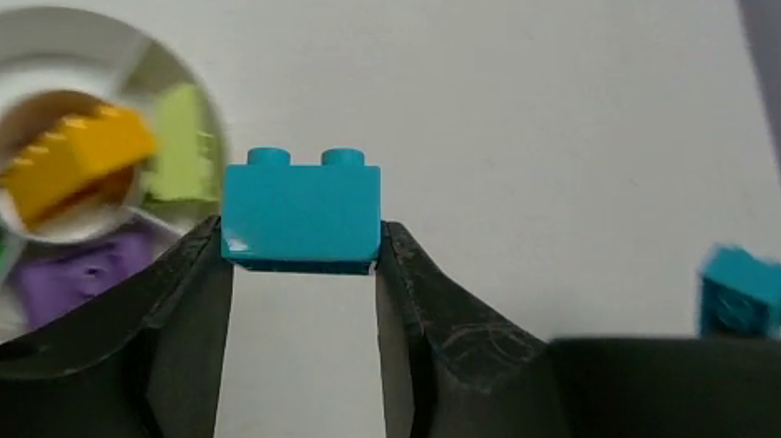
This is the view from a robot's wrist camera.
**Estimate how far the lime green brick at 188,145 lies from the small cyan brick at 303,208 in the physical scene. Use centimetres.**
Just about 15.1 cm.

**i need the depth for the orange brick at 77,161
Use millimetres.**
It's roughly 239 mm from the lens.

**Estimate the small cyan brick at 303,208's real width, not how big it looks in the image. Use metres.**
Somewhere near 0.022 m.

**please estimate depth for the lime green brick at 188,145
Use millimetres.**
272 mm, roughly.

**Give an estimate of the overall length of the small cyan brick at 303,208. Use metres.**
Best guess, 0.032 m.

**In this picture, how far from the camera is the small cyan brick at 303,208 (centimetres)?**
That's 13.1 cm.

